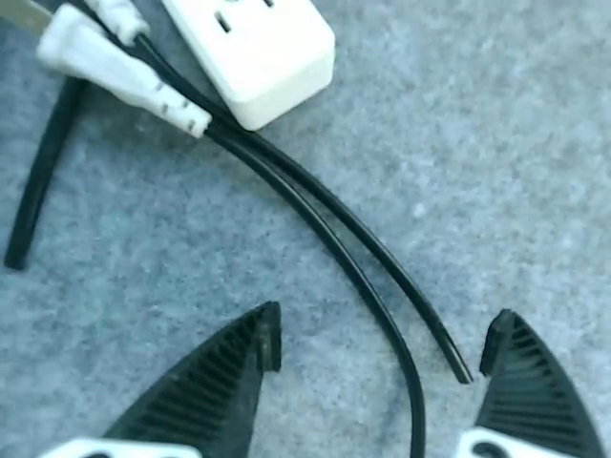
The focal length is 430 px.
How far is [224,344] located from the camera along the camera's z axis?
0.100 m

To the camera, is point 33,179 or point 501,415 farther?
point 33,179

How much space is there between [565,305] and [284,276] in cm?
8.6

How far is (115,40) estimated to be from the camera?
112mm

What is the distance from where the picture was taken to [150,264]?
123 millimetres

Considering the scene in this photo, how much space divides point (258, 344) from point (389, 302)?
0.141 ft

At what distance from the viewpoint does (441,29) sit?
0.126 meters

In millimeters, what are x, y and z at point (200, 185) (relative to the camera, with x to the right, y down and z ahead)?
(-33, -13, 123)

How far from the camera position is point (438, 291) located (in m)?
0.128

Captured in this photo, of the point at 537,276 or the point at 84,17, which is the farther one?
the point at 537,276

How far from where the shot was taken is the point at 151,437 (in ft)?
0.253

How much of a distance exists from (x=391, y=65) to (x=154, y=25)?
0.222ft

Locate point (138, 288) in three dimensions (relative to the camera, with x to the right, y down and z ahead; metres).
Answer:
(-0.050, 0.017, 0.123)

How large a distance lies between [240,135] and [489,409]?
0.090m

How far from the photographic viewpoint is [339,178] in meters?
0.125

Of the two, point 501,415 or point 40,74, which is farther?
point 40,74

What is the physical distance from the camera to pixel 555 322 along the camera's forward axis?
0.430 feet

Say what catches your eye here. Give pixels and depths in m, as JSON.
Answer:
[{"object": "white two-prong plug", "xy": [115, 77], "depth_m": 0.103}]
